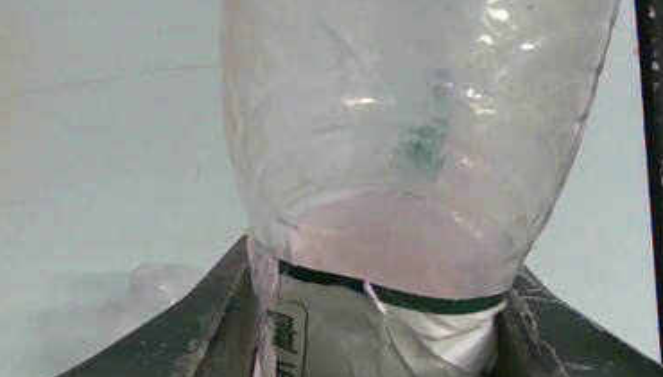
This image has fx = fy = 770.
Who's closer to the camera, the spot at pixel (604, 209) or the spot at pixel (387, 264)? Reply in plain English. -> In this photo, of the spot at pixel (604, 209) and the spot at pixel (387, 264), the one closer to the camera is the spot at pixel (387, 264).
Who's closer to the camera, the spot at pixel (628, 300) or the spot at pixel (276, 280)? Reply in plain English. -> In this photo, of the spot at pixel (628, 300) and the spot at pixel (276, 280), the one closer to the camera is the spot at pixel (276, 280).
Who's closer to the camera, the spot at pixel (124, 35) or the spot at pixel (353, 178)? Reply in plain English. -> In this photo, of the spot at pixel (124, 35) and the spot at pixel (353, 178), the one closer to the camera is the spot at pixel (353, 178).
